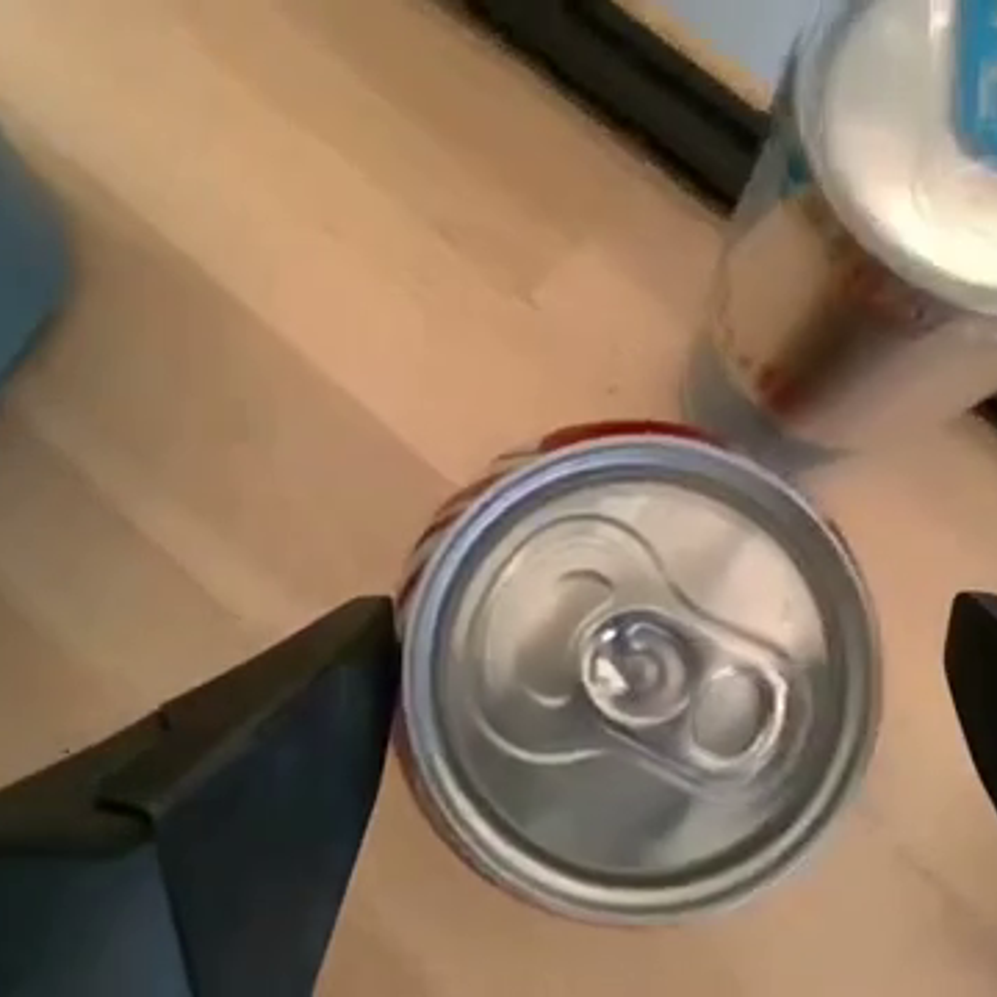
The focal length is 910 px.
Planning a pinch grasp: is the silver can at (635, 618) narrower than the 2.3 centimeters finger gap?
No

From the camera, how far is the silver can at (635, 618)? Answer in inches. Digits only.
4.2

